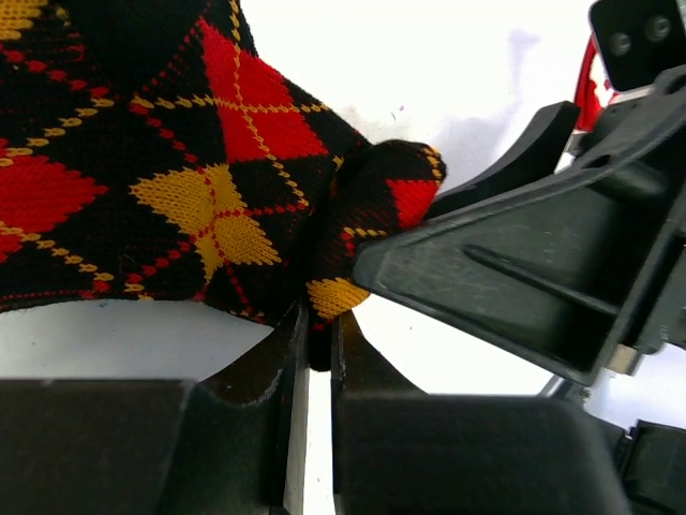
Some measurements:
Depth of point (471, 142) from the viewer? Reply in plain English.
That's 230 mm.

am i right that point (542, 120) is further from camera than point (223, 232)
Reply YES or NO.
YES

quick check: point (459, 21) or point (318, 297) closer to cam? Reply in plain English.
Point (318, 297) is closer.

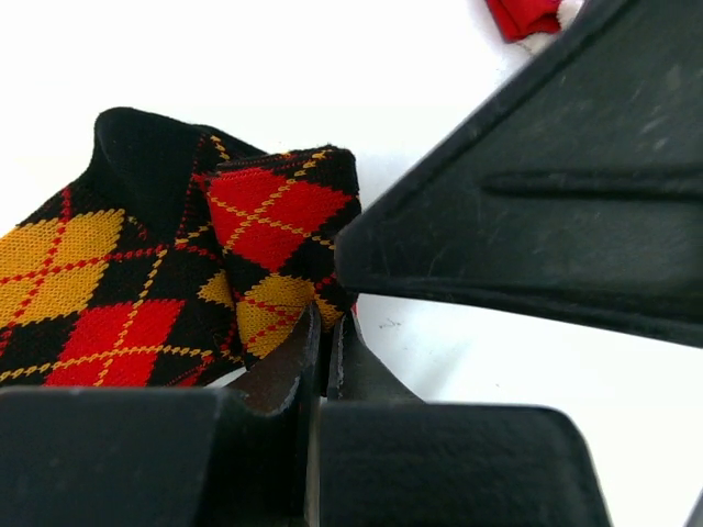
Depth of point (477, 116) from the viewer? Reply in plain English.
That's 75 mm.

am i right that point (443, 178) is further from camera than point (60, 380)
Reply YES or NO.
NO

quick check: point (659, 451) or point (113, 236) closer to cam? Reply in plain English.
Point (113, 236) is closer.

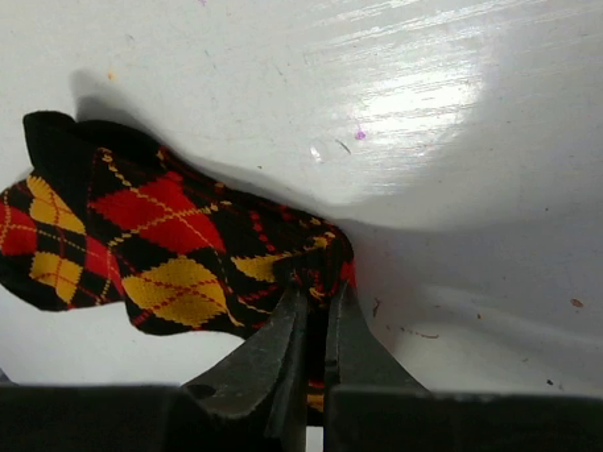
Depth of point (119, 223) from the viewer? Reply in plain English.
That's 191 mm.

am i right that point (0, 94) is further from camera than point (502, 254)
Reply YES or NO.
YES

